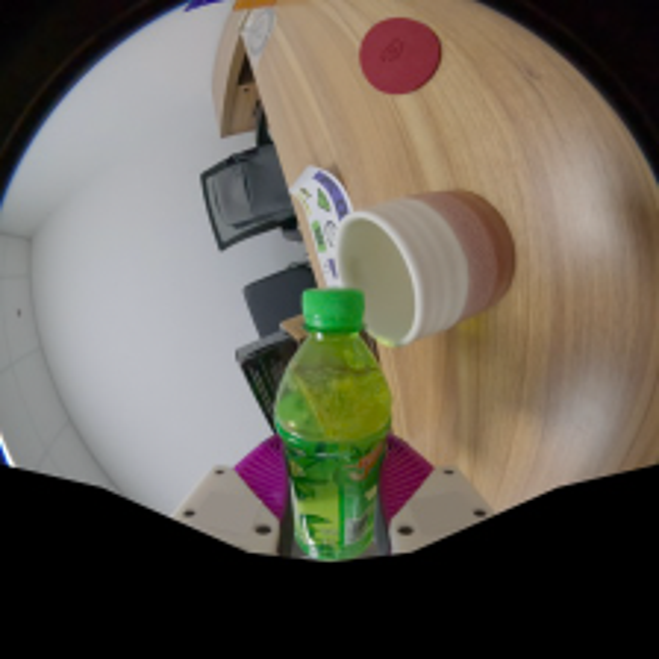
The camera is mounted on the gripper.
**Question:** Ranking the spot at pixel (x=422, y=260) and the point at (x=136, y=401) by distance from the camera, which comes out farther?
**Answer:** point at (x=136, y=401)

**Question:** What distance separates the spot at pixel (x=322, y=204) from the camera? [millimeters]
**Answer:** 308

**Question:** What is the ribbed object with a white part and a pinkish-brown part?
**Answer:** a cup

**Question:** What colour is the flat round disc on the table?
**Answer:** dark red

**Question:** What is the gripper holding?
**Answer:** a green plastic bottle

